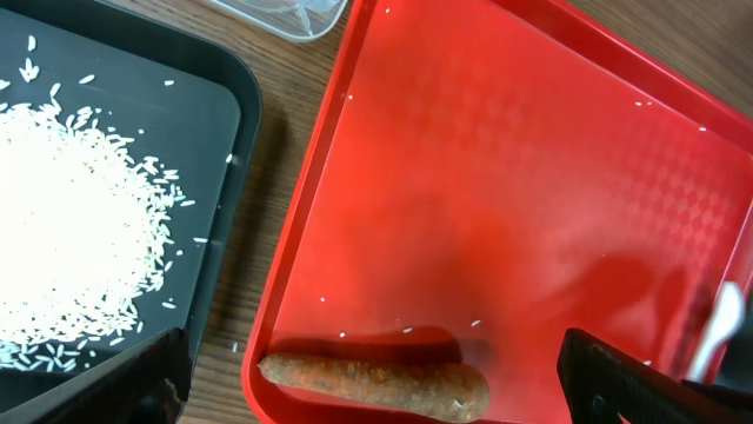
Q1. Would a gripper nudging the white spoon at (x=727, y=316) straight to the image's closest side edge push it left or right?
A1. right

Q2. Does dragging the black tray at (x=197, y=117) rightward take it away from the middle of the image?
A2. no

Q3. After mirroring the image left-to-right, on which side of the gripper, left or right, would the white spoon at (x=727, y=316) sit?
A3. left

